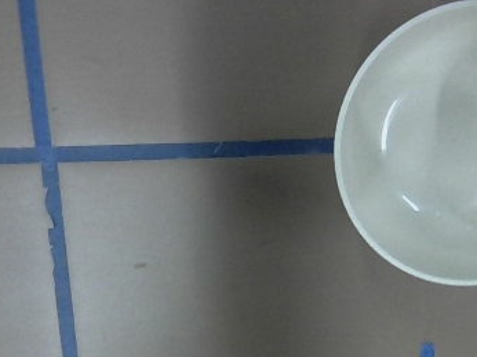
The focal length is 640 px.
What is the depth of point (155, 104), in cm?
38.8
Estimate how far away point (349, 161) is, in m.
0.358
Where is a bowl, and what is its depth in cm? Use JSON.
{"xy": [476, 138], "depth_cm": 40.0}
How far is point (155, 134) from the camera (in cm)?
39.2
